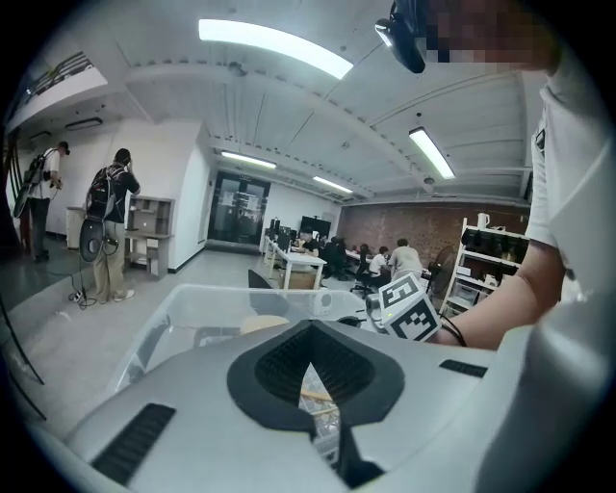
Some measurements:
Question: Camera distance of the container seen at (184,312)?
Options: 0.32 m | 0.08 m | 0.16 m
Answer: 0.32 m

Question: Which is closer to where the photo was taken from, the spot at (269,187) or the spot at (275,125)?
Options: the spot at (269,187) | the spot at (275,125)
Answer: the spot at (275,125)

Question: So how far away from us is the spot at (254,123) in this picture?
Options: 0.93 m | 2.08 m | 0.62 m | 1.39 m
Answer: 2.08 m

